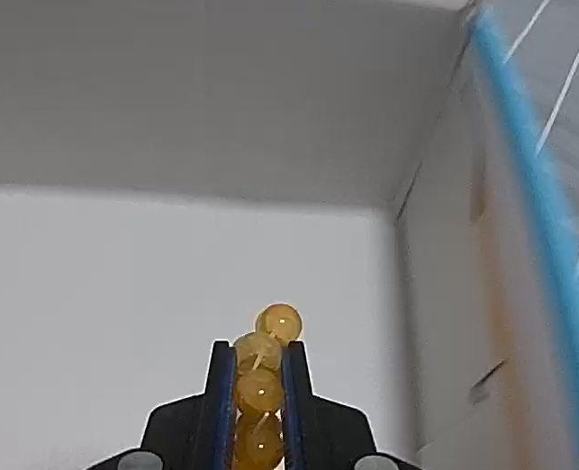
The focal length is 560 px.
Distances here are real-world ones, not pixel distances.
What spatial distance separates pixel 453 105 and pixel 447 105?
0.034 feet

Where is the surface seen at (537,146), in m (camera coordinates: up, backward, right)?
(0.023, -0.137, 0.066)

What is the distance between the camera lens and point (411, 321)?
0.764 feet

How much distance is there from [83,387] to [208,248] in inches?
3.27

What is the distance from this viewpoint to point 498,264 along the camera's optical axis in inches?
5.79

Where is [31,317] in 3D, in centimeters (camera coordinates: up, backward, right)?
(-3.6, -21.7, -11.0)

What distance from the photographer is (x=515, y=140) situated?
0.141m

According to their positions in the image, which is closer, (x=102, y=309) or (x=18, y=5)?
(x=18, y=5)

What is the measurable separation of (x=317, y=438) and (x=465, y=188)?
119 millimetres

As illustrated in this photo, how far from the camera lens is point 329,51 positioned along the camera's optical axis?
7.48 inches

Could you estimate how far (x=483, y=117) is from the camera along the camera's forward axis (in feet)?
0.537

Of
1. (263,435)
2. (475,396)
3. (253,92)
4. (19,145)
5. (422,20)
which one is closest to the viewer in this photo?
(263,435)

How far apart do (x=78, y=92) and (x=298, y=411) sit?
166 mm

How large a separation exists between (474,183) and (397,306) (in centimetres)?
8.4

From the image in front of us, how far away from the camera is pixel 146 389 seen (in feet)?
0.678

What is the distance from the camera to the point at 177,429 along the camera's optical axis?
8.6cm

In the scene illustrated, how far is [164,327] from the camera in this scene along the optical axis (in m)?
0.222

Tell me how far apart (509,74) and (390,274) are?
4.55 inches

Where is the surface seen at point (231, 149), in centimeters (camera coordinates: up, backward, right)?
(3.6, -23.0, -2.4)

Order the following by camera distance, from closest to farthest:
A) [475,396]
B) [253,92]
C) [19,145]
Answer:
[475,396] → [253,92] → [19,145]

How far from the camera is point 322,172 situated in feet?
0.793

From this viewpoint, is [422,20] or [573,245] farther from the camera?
[422,20]

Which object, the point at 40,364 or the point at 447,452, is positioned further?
the point at 40,364
